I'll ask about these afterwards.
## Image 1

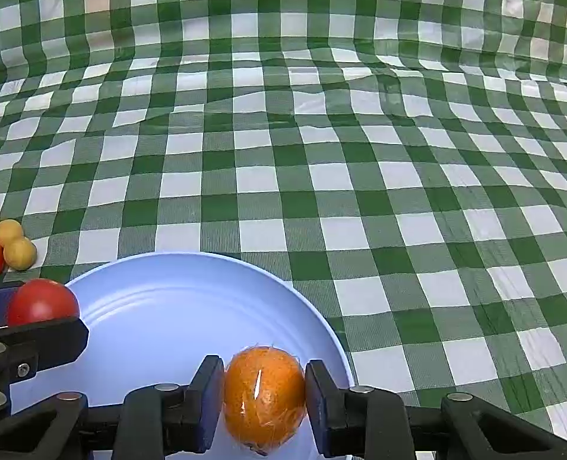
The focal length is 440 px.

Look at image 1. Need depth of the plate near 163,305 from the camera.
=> Roughly 0.268 m
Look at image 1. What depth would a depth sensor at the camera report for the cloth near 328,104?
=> Roughly 0.443 m
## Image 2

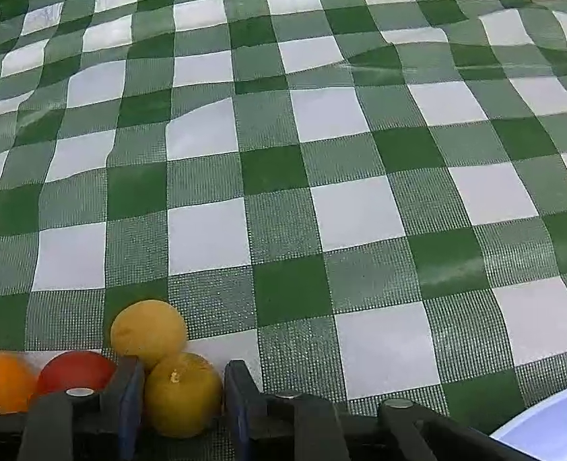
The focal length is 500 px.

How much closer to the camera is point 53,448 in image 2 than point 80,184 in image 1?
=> 0.286 m
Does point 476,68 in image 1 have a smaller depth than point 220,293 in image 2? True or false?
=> False
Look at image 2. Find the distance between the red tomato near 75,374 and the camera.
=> Roughly 0.134 m
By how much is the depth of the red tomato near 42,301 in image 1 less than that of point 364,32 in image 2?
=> 0.124 m
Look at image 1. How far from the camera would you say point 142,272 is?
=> Roughly 0.271 m
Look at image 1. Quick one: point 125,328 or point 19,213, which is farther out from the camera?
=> Point 19,213
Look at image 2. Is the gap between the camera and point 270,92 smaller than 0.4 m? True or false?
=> True
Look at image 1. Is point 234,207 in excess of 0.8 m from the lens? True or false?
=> False
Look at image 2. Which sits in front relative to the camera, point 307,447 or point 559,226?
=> Point 307,447
